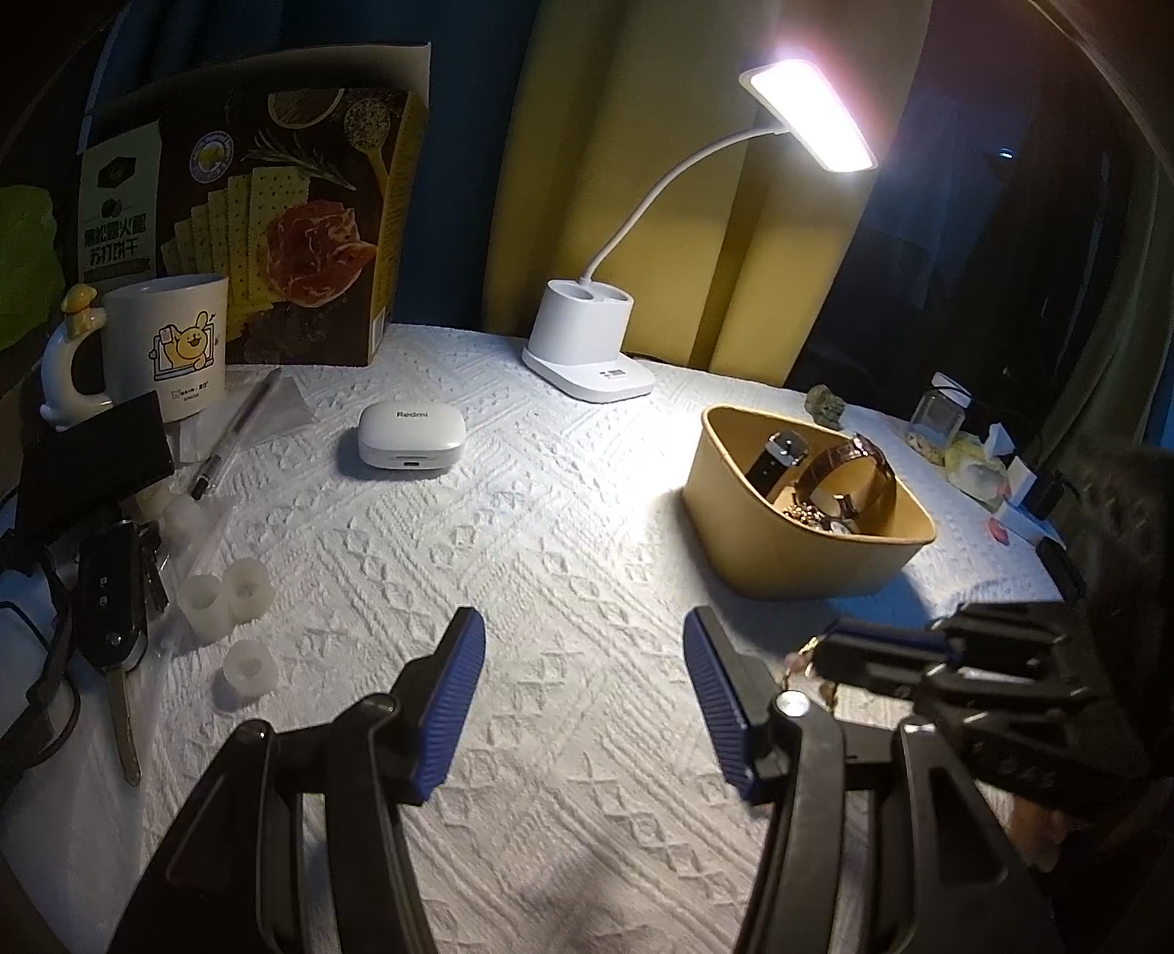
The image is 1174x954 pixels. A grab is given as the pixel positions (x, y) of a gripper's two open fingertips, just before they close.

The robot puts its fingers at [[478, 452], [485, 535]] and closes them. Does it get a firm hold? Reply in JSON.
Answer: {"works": false, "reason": "slips"}

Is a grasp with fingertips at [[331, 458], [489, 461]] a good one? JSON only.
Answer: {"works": true}

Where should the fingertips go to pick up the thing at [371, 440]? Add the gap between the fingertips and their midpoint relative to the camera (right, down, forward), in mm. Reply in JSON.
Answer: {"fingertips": [[336, 443], [486, 449]], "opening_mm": 86, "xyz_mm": [-94, -31, 236]}

